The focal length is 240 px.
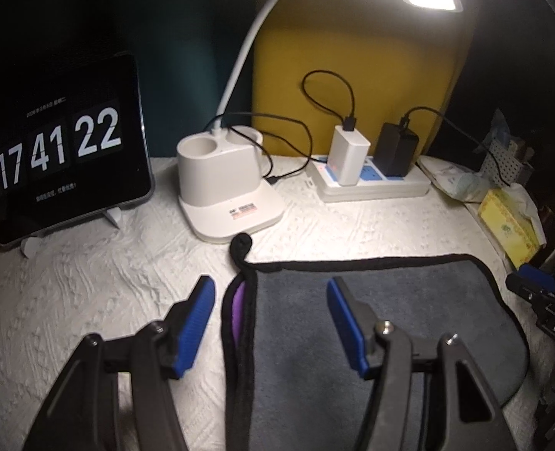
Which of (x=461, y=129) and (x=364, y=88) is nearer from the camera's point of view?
(x=364, y=88)

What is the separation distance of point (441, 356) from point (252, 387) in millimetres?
106

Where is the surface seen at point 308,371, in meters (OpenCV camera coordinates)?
(0.022, 0.099, 0.138)

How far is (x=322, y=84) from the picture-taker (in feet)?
0.826

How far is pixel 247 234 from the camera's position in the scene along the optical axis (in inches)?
8.64

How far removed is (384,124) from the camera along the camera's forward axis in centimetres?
27.4

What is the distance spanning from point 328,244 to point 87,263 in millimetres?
246

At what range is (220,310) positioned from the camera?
0.173 metres

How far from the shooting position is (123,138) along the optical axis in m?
0.204

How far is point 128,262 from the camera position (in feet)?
0.612

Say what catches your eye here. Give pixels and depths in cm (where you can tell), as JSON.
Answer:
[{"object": "grey towel", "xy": [437, 300], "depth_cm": 18.4}, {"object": "white textured cloth", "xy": [97, 282], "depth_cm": 16.6}, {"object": "tablet clock", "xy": [62, 151]}, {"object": "power strip", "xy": [371, 181], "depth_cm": 28.3}]

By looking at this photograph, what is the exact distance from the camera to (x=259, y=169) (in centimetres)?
25.4

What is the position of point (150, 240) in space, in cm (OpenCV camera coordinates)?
(-12.5, 1.5, 21.0)

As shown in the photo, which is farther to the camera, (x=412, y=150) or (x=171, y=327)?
(x=412, y=150)

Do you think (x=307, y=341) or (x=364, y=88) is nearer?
(x=307, y=341)

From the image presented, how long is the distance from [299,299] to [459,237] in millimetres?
258

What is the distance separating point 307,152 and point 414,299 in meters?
0.237

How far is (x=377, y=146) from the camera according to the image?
0.300 m
